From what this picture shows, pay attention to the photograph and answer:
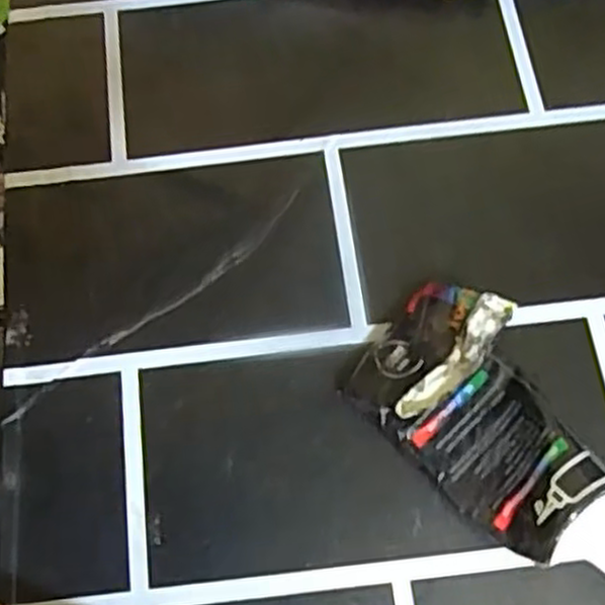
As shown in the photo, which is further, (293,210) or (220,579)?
(293,210)

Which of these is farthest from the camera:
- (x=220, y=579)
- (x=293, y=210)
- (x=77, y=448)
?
(x=77, y=448)

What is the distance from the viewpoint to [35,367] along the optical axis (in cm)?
24.7

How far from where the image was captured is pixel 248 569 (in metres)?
0.233

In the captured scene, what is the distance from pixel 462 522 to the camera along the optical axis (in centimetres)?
23.6

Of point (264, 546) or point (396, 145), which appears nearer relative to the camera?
point (264, 546)

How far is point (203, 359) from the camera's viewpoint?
0.251 metres

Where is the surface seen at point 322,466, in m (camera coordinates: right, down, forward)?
(0.006, 0.050, 0.241)

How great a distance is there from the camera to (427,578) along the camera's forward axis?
0.767ft

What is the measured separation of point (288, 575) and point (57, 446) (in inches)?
7.29

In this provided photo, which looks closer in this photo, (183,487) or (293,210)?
(183,487)

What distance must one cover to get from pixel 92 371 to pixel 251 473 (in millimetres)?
61

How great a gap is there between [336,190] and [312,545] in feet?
0.380

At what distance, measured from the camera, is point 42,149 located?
0.881 feet

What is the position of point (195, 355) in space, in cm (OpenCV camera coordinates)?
(-3.5, 1.7, 25.1)

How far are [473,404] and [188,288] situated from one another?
98 millimetres

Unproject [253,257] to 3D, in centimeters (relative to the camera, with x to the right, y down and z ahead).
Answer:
(-1.7, -1.5, 26.0)

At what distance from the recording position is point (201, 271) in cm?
25.7

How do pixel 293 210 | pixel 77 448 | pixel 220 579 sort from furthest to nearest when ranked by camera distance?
pixel 77 448 > pixel 293 210 > pixel 220 579

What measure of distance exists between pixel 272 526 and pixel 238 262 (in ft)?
0.276

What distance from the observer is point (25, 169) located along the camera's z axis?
0.266 meters

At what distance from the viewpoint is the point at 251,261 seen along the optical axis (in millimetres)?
259

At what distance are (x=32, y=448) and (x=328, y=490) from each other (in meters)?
0.193
